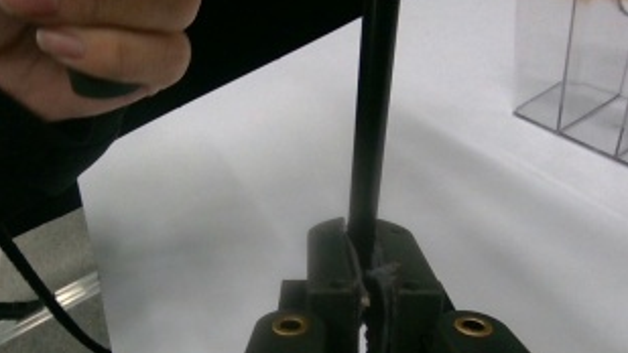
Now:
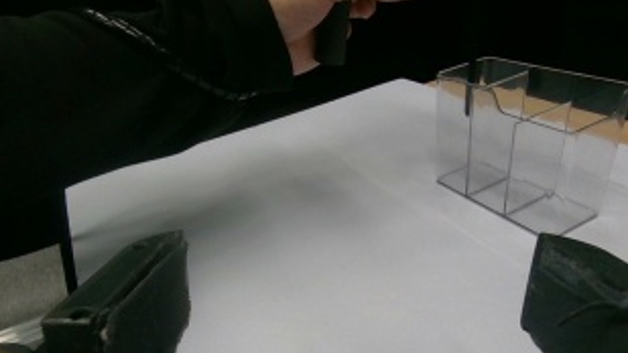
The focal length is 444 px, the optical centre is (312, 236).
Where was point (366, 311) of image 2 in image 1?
hidden
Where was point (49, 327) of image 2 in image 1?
on the gripper
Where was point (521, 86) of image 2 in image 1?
out of view
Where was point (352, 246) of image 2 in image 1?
[411, 216]
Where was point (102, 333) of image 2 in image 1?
on the gripper
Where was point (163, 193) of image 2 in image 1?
[178, 159]
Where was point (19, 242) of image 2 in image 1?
[59, 202]
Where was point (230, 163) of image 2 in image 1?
[251, 111]
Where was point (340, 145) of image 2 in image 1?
hidden
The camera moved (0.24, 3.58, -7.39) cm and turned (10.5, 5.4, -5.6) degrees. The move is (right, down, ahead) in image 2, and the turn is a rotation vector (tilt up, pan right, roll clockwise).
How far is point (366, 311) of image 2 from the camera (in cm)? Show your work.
Same point in image 1: hidden, so can't triangulate
Depth by eye ≈ 29.5 cm
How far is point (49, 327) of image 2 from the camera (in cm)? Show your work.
Same point in image 1: it moves with the camera, so can't triangulate
Depth by eye ≈ 6.2 cm
